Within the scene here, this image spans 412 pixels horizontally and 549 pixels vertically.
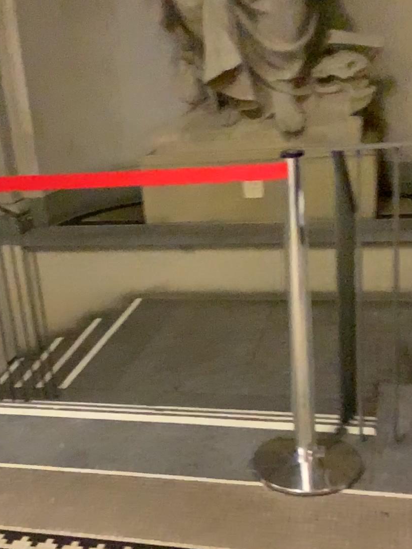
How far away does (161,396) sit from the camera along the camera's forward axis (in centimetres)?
412

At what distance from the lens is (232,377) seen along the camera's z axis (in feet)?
14.2

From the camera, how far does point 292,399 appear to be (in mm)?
2509

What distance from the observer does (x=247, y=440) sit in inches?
109

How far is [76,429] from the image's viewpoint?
2.87 m

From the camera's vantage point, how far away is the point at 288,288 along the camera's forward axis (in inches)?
94.9

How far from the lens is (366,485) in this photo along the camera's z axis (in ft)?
7.96
